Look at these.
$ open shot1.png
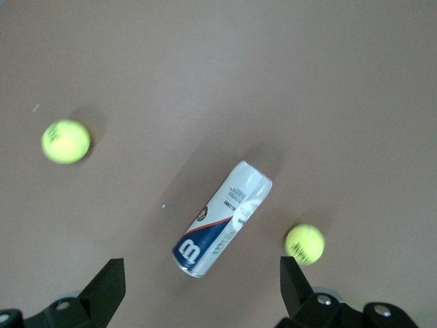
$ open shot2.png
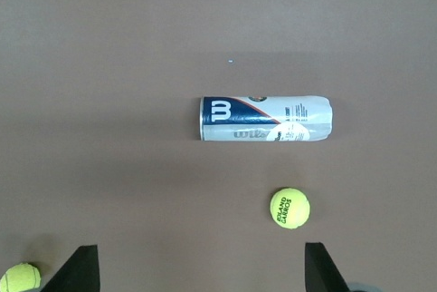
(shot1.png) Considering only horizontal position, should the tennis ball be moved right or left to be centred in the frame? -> Right.
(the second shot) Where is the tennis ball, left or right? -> Right.
